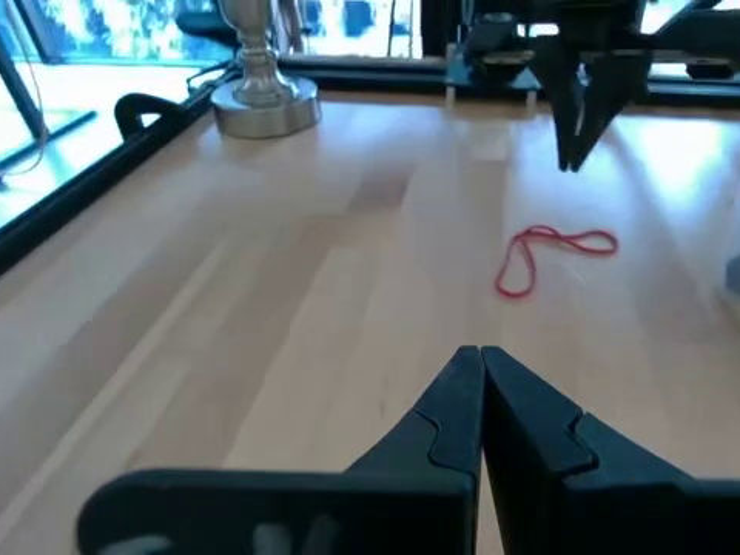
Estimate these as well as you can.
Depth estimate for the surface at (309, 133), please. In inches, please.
~23.3 inches

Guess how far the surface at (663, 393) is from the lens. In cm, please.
~27.4 centimetres

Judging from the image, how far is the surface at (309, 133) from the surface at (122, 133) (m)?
~0.226 metres

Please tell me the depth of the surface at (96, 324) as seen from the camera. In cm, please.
~35.5 centimetres

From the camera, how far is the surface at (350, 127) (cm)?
~60.3 centimetres

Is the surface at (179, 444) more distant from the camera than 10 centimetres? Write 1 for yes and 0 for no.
1

